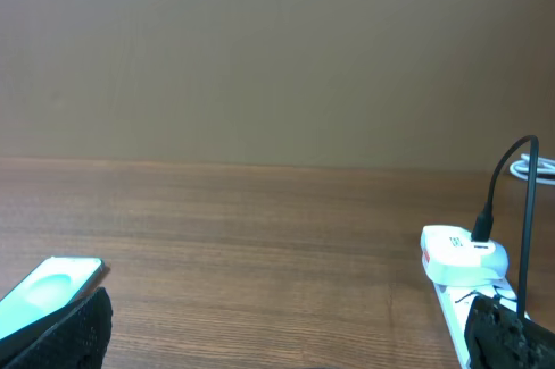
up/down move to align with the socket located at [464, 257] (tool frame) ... down: 5.0 inches
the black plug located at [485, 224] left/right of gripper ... right
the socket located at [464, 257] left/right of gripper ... right
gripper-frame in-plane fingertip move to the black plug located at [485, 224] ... right: 6.9 inches, then down: 4.1 inches
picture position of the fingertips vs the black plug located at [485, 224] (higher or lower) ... lower
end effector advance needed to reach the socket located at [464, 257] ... 7.7 inches
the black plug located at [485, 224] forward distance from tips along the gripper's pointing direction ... 8.4 inches
